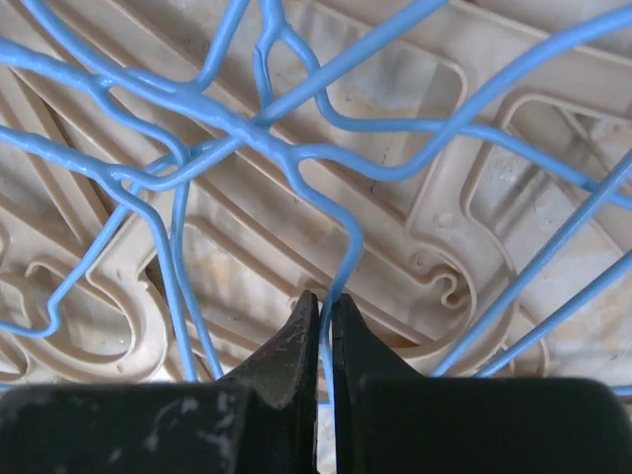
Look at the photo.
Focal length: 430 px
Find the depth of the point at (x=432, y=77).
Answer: 13.1 cm
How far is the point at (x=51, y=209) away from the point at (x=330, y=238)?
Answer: 12.0 cm
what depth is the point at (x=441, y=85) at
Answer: 13.1 cm
